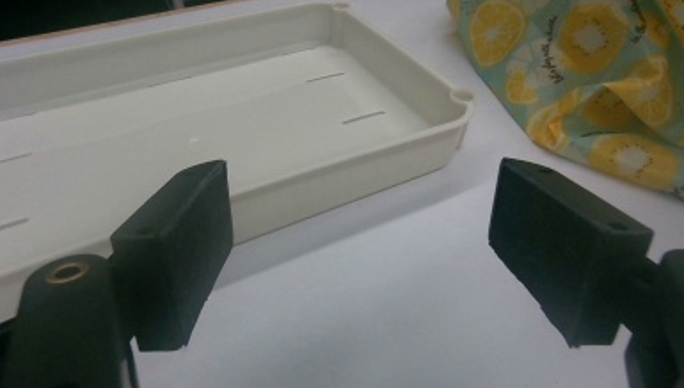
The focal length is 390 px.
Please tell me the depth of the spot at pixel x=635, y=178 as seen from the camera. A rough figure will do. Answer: Somewhere near 23 centimetres.
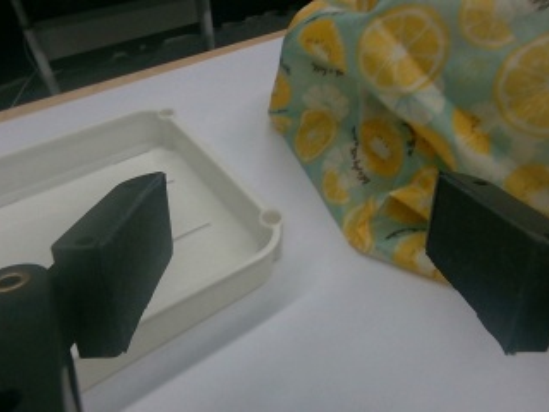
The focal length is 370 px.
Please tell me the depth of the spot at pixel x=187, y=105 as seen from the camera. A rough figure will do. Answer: Somewhere near 42 centimetres.
